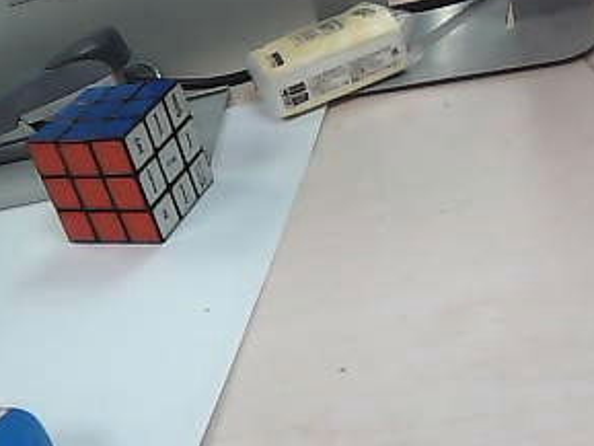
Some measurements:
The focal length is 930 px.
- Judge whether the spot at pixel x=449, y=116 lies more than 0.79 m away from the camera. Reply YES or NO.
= NO
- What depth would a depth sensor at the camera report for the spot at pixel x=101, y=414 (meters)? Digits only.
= 0.34
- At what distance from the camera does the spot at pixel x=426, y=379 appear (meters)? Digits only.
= 0.31
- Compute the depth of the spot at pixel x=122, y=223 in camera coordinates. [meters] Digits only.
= 0.44
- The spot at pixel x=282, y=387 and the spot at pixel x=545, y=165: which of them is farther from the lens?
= spot at pixel x=545, y=165
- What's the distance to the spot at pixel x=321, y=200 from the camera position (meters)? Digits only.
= 0.43
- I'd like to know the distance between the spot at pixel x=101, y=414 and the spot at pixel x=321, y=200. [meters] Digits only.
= 0.15
